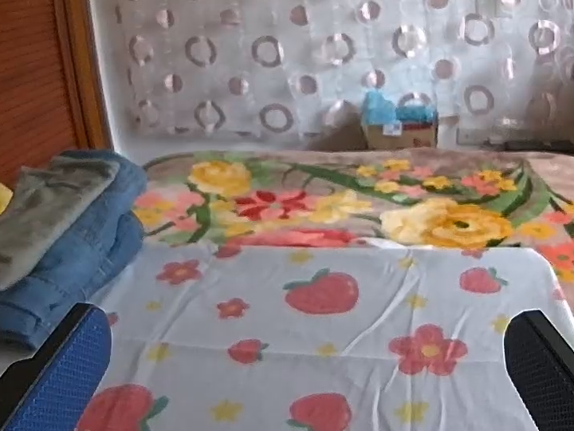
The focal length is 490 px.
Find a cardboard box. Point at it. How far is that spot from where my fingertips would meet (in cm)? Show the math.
Where the fingertips would meet: at (311, 304), depth ~ 12.9 cm
Cardboard box: at (375, 135), depth ~ 204.8 cm
Forward = object depth - fingertip depth = 204.8 - 12.9 = 191.9 cm
Right of the fingertips ~ 28.5 cm
Down from the fingertips ~ -17.9 cm
Straight-line distance = sqrt(forward**2 + right**2 + down**2) = sqrt(191.9**2 + 28.5**2 + (-17.9)**2) = 194.8 cm
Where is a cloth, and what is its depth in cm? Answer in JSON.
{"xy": [105, 236], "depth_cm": 51.6}
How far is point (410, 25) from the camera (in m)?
2.062
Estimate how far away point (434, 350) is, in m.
0.407
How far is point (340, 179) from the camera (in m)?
1.466
